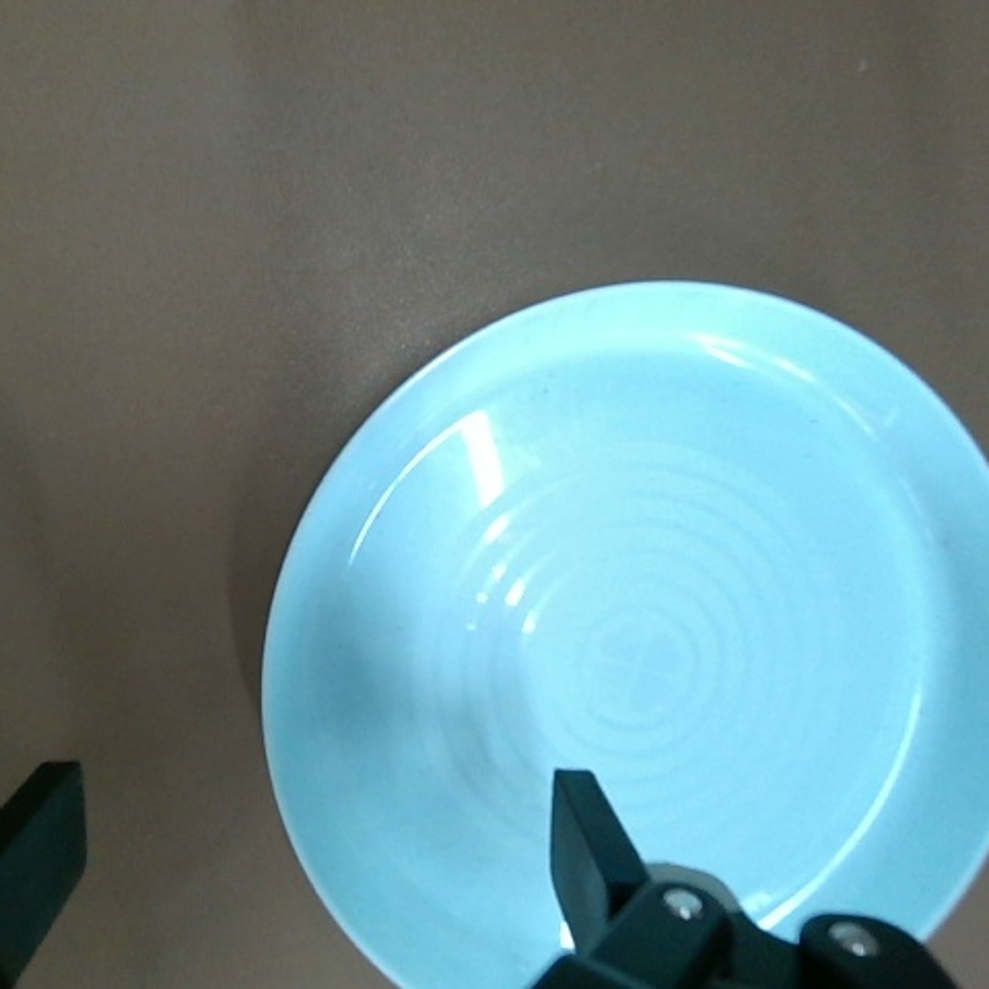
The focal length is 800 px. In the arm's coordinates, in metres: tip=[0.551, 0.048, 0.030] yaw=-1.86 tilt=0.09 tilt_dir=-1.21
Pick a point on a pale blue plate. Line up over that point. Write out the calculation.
Pale blue plate: at (668, 540)
Where the gripper would land: (323, 740)
Gap right in the picture ~ 0.086 m
Gap up in the picture ~ 0.047 m
Picture right, in the arm's axes = (cos(yaw), sin(yaw)) = (cos(-1.86), sin(-1.86)) = (-0.285, -0.958)
Picture up, in the arm's axes = (-sin(yaw), cos(yaw)) = (0.958, -0.285)
Move = gap right * picture right + gap up * picture up = 0.086 * (-0.285, -0.958) + 0.047 * (0.958, -0.285) = (0.021, -0.096) m
Target = tip + move = (0.551, 0.048) + (0.021, -0.096) = (0.572, -0.048) m
Distance to move = sqrt(0.021**2 + (-0.096)**2) = 0.098 m
Lined up before moving (within 0.02 m)? 0.098 >= 0.02, so no
